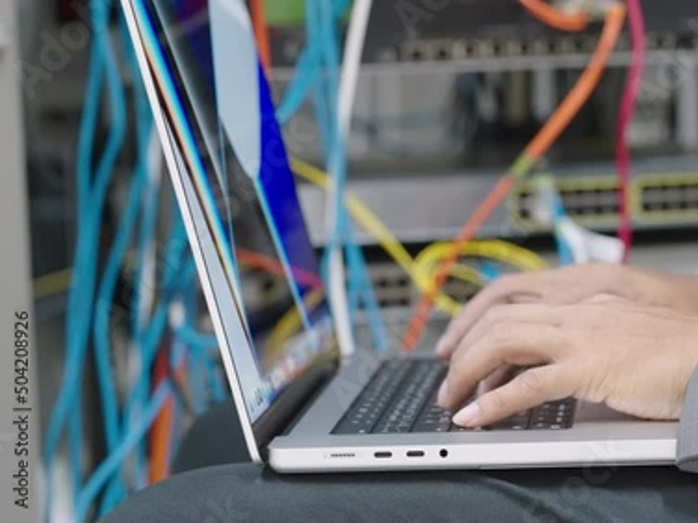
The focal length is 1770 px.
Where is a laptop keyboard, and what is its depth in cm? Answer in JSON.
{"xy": [422, 410], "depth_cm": 94.6}
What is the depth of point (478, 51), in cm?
126.7
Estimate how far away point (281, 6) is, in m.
1.31
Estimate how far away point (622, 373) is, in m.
0.88
